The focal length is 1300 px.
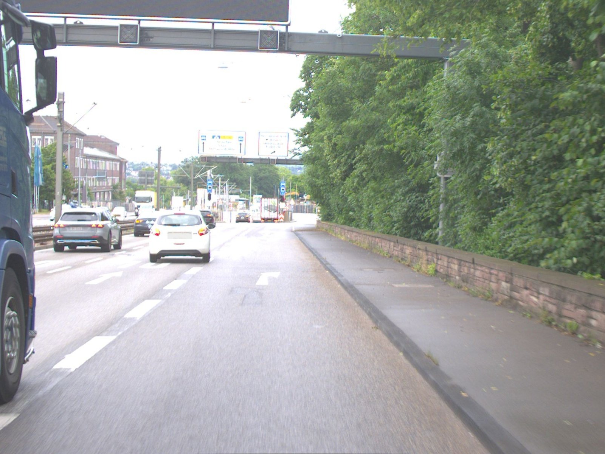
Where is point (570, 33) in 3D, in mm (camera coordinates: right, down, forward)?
(4668, -3343, 22607)

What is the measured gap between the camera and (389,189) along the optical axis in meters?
47.5

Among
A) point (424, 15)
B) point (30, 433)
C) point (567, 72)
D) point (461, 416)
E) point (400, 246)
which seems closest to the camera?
point (30, 433)

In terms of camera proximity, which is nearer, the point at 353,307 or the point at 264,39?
the point at 353,307

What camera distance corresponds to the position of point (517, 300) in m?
18.6

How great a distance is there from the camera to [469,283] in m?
23.4

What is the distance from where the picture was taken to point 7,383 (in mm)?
9670

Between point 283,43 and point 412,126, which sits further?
point 412,126

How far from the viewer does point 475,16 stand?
18.0 metres

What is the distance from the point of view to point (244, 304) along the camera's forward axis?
67.7ft

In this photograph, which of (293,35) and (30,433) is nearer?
(30,433)

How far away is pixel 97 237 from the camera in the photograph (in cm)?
4223

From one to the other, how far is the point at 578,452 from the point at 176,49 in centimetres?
2487

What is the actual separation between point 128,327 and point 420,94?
26587 millimetres

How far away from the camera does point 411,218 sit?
39840 millimetres

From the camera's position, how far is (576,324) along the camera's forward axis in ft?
48.8

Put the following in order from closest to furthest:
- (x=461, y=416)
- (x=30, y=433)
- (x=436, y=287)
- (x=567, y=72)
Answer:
(x=30, y=433) < (x=461, y=416) < (x=567, y=72) < (x=436, y=287)

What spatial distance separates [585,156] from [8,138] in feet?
31.6

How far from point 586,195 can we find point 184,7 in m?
16.3

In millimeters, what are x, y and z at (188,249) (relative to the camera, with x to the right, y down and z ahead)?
(-3084, 611, 35012)

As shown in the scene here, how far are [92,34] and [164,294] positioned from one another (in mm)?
10675

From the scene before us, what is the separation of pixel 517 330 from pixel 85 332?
5.27 m

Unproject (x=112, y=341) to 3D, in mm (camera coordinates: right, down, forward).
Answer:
(-2181, 1299, 14849)
